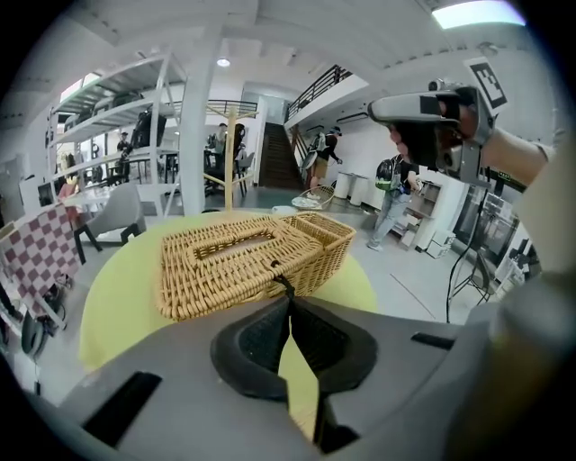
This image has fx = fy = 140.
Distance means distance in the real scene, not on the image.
Q: Please determine how far apart the spot at pixel <228, 199> and the spot at pixel <413, 232> are. A rough figure will do.
A: 2.9 m
Q: Calculate the distance from the spot at pixel <411, 246> to the spot at pixel <220, 165>. A rough figure will do.
A: 3.7 m
Q: Would you say the spot at pixel <338, 156> is behind the spot at pixel <413, 232>, depth-wise, from the camera's view?
A: Yes
Q: What distance separates the spot at pixel <229, 176> from the camera? A rough figure will do.
A: 0.4 m
Q: Is the spot at pixel <186, 168> nearer the camera than the spot at pixel <228, 199>, or is it the reverse?
A: The spot at pixel <228, 199>
